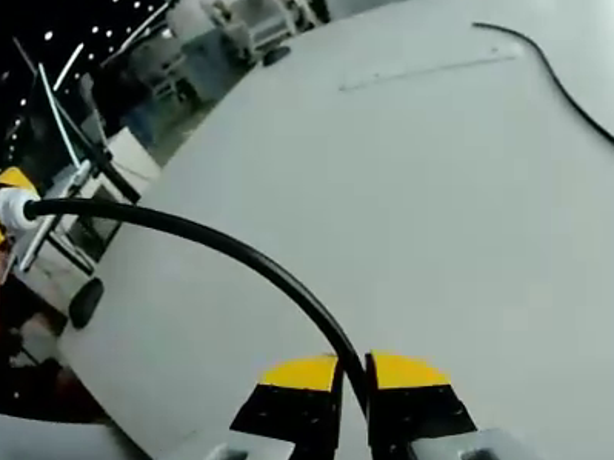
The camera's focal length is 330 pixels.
Who's farther from the camera here, the point at (565, 283) or the point at (130, 437)? the point at (130, 437)
How far do you reckon the point at (347, 86) is from the point at (485, 383)? Give it in m. 0.501 metres
Can you tell how far the point at (485, 383) is from the camera? Give it in m. 0.160 metres
is the camera less than 0.33 metres away from the point at (347, 86)
Answer yes or no. no
